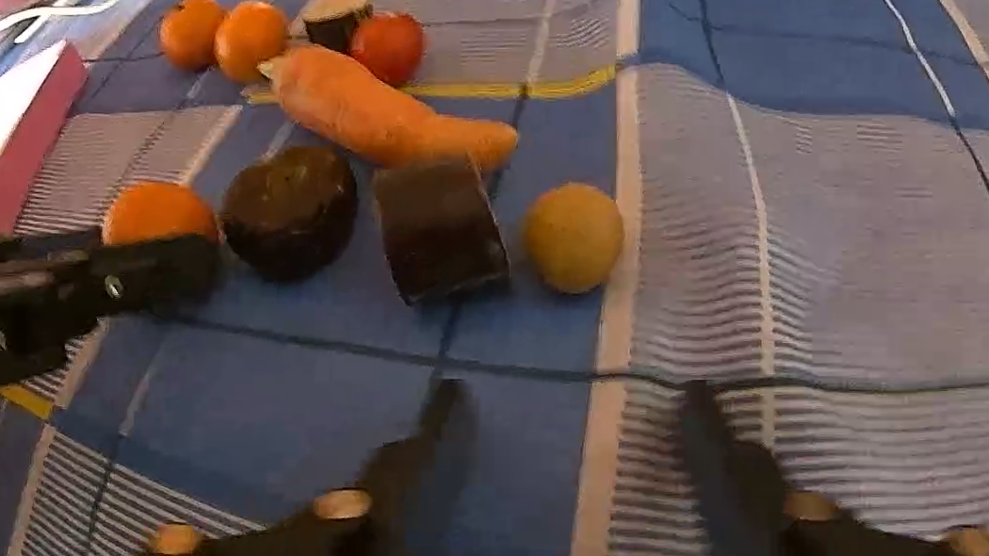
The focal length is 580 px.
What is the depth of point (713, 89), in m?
0.19
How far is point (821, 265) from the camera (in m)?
0.15
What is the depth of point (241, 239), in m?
0.15
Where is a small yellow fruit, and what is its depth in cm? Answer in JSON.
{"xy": [573, 225], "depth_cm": 14.0}
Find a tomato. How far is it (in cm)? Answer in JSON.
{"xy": [389, 42], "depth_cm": 20.0}
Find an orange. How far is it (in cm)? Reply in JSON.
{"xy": [253, 34], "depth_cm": 21.2}
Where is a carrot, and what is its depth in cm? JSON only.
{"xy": [327, 89], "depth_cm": 17.8}
